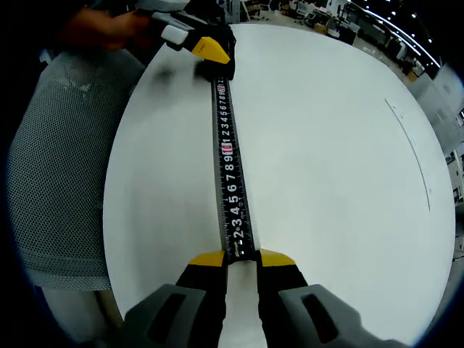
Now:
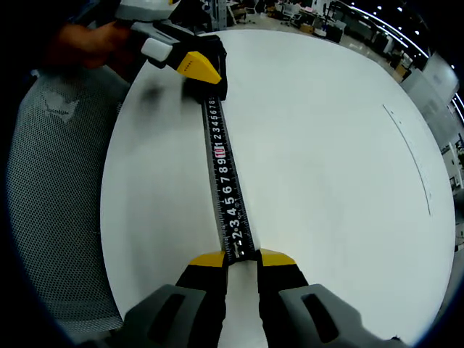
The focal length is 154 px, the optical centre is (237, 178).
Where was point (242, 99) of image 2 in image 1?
[247, 82]
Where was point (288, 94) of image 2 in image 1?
[291, 81]
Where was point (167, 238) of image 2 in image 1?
[165, 195]
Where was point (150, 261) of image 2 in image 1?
[146, 217]
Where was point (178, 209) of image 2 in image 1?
[179, 169]
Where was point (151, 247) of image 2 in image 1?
[148, 204]
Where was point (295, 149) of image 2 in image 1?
[292, 125]
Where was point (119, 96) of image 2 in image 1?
[134, 77]
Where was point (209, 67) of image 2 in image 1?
[219, 49]
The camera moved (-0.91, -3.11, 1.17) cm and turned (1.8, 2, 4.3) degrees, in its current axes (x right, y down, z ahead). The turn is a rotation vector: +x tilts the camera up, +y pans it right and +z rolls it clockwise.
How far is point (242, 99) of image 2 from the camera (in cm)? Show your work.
Match in image 1: (247, 82)
Lens distortion: too large to triangulate
Depth by eye ~ 19.5 cm
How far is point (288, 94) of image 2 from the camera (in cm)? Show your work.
Match in image 1: (291, 81)
Lens distortion: too large to triangulate
Depth by eye ~ 20.2 cm
